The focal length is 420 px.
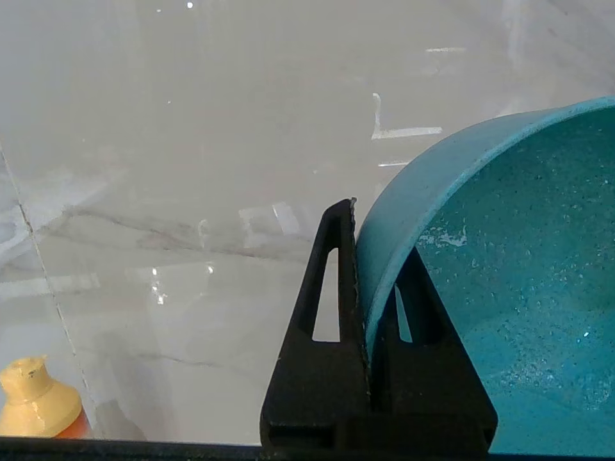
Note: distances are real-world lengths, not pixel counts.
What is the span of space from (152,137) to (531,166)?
1.004 feet

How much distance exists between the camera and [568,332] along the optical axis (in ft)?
0.52

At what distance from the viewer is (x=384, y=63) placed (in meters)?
0.35

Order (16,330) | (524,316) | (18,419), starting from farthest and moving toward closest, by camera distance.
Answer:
(16,330)
(18,419)
(524,316)

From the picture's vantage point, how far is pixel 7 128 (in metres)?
0.35

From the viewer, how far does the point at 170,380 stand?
17.20 inches

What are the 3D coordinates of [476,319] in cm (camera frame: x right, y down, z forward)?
(6.5, 3.4, 15.9)

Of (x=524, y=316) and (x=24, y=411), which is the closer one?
(x=524, y=316)

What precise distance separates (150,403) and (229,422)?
87 millimetres

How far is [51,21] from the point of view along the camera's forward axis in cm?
33.2

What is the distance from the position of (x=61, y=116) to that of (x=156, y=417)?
31.8cm

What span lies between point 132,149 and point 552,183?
32.4cm

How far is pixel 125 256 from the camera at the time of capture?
38.9 centimetres

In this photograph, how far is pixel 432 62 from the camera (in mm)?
347

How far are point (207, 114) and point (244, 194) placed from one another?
0.07 m

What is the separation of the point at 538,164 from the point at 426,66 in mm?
241

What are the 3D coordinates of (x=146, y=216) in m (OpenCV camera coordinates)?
(-0.144, -0.012, 0.378)

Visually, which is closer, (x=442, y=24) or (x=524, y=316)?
(x=524, y=316)

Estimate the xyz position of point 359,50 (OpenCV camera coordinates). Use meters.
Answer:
(0.043, -0.148, 0.343)

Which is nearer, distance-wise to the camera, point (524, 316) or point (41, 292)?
point (524, 316)

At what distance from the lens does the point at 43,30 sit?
1.093 feet

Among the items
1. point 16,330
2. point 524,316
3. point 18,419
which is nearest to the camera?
point 524,316

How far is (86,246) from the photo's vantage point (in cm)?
38.6
